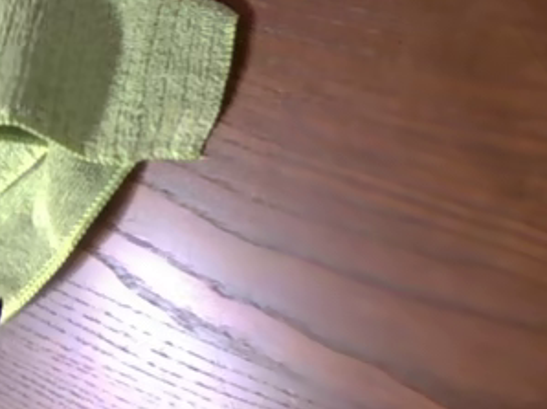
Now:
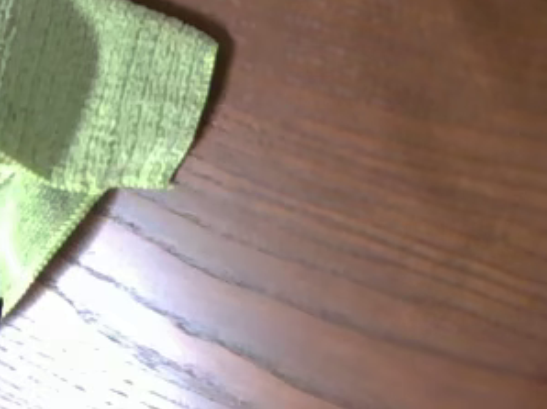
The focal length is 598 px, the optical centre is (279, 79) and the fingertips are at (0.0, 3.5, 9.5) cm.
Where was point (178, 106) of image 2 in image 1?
[201, 77]
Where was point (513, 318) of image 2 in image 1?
out of view
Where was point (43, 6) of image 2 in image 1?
out of view
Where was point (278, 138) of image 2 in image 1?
[303, 102]
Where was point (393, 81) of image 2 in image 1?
[417, 38]
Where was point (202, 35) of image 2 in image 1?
[222, 7]
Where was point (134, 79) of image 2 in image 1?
[158, 54]
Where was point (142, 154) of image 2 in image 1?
[170, 126]
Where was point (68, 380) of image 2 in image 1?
[113, 342]
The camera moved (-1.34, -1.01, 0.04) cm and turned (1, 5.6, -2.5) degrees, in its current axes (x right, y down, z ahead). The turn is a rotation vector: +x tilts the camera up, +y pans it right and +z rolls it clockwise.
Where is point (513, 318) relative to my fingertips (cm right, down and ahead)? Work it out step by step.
Same point in image 1: out of view, so can't triangulate
Estimated depth ≈ 22.0 cm
Right of the camera = (x − centre x) × depth / focal length = (513 − 279) × 22.0 / 598 = 8.6 cm
Down from the camera = (y − centre y) × depth / focal length = (318 − 79) × 22.0 / 598 = 8.8 cm
From the fingertips = (right, down, depth) − fingertips = (8.6, 8.8, 22.0) − (0.0, 3.5, 9.5) = (8.6, 5.3, 12.5) cm
Between the fingers? no
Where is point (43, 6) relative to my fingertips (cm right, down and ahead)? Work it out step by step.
Same point in image 1: out of view, so can't triangulate
Estimated depth ≈ 23.0 cm
Right of the camera = (x − centre x) × depth / focal length = (43 − 279) × 23.0 / 598 = -9.1 cm
Down from the camera = (y − centre y) × depth / focal length = (6 − 79) × 23.0 / 598 = -2.8 cm
From the fingertips = (right, down, depth) − fingertips = (-9.1, -2.8, 23.0) − (0.0, 3.5, 9.5) = (-9.1, -6.3, 13.5) cm
Between the fingers? no
